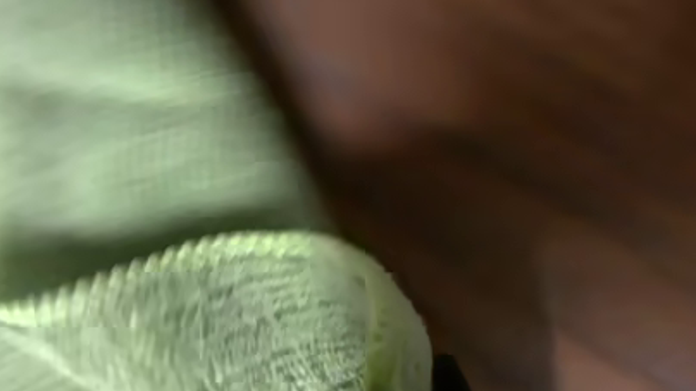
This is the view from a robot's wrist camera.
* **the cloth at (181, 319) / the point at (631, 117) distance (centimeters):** 10.4
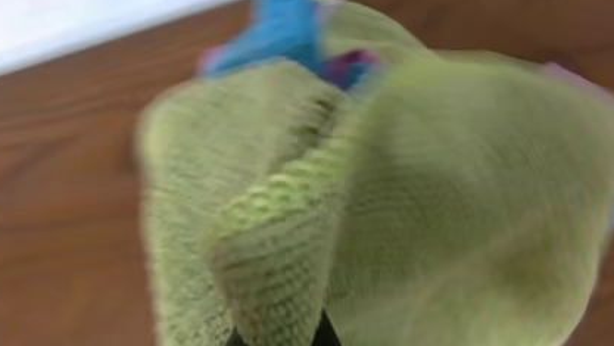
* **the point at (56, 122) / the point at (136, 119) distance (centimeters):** 6.2
